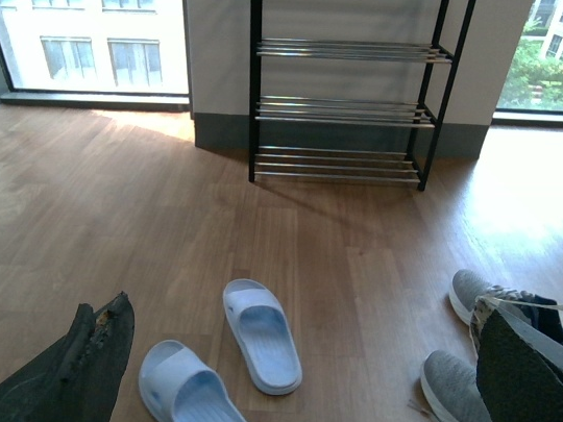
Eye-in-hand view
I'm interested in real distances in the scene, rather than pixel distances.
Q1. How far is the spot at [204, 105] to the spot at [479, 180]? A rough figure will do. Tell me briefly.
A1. Around 86 centimeters, point to point.

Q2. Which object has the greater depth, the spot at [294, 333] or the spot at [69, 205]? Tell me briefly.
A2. The spot at [69, 205] is farther.

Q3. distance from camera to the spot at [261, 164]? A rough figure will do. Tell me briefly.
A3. 130 centimeters or so.

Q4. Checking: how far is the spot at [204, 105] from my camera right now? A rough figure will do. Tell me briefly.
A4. The spot at [204, 105] sits about 130 centimeters away.

